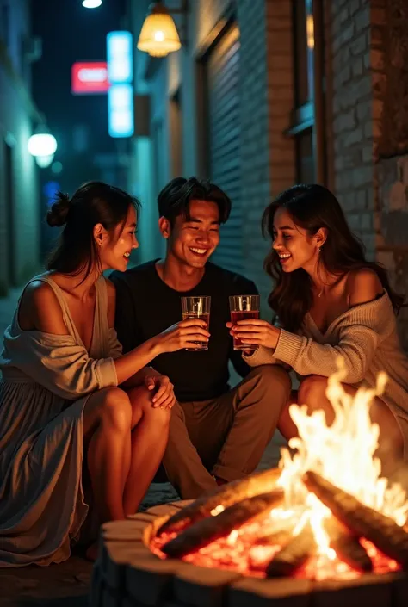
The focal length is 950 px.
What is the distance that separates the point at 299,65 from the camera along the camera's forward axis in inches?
343

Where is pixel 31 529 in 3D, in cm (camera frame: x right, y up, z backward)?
(-68, -89, -374)

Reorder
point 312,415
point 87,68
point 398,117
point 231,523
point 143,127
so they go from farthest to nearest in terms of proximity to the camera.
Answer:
point 87,68 > point 143,127 > point 398,117 > point 312,415 > point 231,523

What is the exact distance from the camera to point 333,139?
683 centimetres

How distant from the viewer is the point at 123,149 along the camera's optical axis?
42.1 meters

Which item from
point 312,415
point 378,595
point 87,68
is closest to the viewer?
point 378,595

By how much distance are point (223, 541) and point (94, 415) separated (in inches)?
40.8

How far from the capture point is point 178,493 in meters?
4.13

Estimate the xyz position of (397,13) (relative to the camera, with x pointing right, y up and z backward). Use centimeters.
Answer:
(118, 177, -580)

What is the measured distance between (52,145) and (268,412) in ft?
83.1

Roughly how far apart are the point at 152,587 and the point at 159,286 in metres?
2.25

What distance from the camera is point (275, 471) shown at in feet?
10.4

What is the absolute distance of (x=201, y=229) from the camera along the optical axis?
4.42 m

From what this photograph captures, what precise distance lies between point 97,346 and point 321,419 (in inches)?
49.5

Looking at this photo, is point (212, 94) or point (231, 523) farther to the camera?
point (212, 94)

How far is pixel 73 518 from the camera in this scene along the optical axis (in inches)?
145

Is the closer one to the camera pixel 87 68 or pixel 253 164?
pixel 253 164

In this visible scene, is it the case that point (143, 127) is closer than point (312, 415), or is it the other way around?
point (312, 415)

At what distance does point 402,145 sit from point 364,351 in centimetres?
226

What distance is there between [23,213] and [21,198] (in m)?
0.58

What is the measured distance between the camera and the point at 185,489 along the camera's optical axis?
4.06 m

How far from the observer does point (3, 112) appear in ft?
71.7

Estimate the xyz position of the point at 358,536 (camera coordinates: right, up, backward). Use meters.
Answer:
(0.43, -0.66, -2.67)
